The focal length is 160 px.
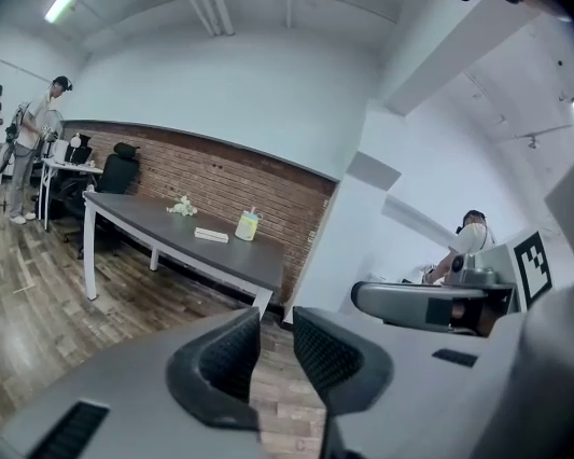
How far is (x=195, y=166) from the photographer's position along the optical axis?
1389 millimetres

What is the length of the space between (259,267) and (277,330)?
101.4 cm

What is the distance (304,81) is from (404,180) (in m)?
1.288

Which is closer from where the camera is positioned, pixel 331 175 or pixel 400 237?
pixel 331 175

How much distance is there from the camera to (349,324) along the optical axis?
0.256ft

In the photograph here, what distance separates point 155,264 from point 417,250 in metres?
2.707

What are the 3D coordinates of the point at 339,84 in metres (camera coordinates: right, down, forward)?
(0.515, -1.360, 1.204)

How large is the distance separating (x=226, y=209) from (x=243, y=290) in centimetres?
80.4

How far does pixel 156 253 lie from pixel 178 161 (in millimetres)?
959

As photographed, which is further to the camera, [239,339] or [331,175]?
[331,175]

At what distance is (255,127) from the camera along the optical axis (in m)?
1.242

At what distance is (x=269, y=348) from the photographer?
1.085m

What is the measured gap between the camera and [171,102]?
118.0 cm

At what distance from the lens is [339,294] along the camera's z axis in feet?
4.318

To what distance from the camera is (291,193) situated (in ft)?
4.707

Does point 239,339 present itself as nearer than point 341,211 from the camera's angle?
Yes

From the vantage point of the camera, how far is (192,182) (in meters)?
1.405

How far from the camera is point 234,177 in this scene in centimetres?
141.0

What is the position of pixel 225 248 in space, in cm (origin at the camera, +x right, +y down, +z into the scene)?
(-28.0, 8.7, 70.8)

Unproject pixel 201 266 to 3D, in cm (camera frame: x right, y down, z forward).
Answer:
(-31.4, 13.9, 54.8)

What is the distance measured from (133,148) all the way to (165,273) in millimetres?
1401
